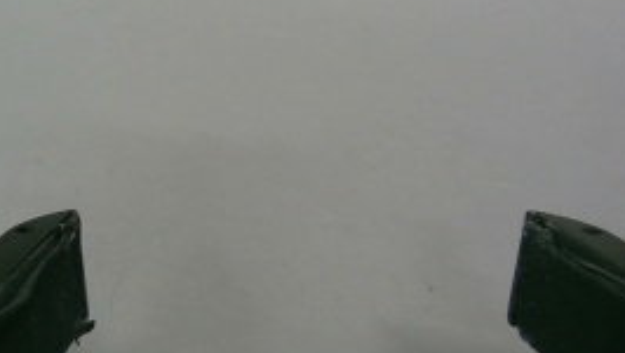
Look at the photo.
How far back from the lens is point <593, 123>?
172 mm
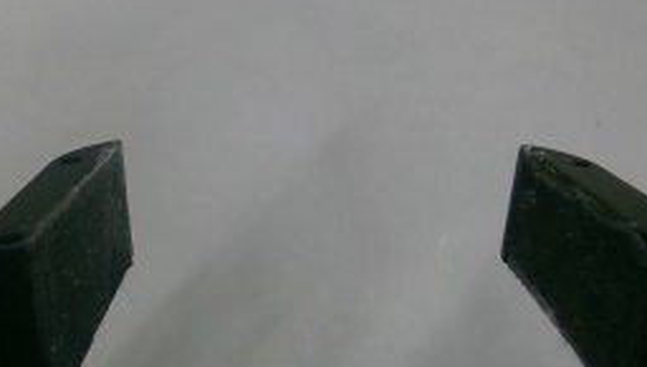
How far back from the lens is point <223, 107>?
169 mm
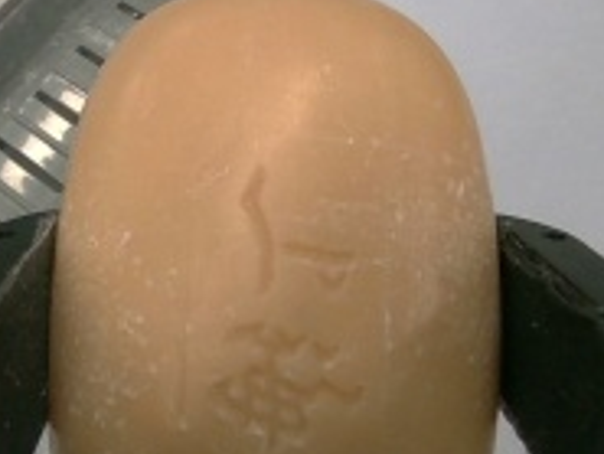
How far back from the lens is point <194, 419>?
78 mm
